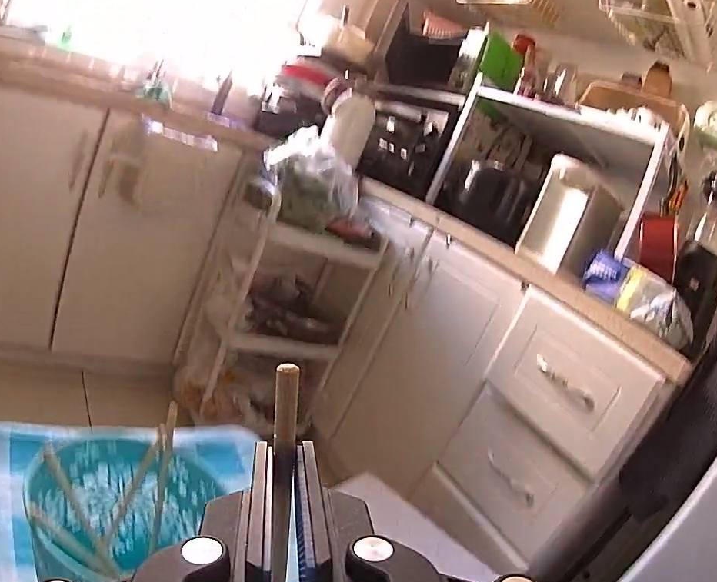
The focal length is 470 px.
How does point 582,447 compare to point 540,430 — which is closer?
point 582,447

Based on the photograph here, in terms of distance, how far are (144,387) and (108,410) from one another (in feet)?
0.58

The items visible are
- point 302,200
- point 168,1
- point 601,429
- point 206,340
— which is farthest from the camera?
point 168,1

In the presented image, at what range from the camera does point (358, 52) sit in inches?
58.87

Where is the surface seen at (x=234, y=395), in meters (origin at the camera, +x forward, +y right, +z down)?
(1.198, -0.326, 0.276)

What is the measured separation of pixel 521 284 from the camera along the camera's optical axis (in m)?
0.94

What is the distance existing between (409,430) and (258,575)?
1.07 meters

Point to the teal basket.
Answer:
(118,514)

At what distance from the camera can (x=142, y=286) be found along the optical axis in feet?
3.80

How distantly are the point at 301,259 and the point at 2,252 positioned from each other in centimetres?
81.2

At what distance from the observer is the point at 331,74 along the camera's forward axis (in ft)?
4.63

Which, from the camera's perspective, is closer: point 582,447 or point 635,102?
point 582,447

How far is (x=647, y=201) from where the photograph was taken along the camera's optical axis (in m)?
0.94

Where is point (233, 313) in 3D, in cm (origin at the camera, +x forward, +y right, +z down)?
(108.8, -29.4, 5.1)

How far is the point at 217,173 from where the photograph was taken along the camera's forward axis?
1.15 metres

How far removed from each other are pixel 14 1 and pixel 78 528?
5.521 ft

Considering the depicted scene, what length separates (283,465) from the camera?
0.11 meters

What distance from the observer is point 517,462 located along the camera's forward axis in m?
0.86
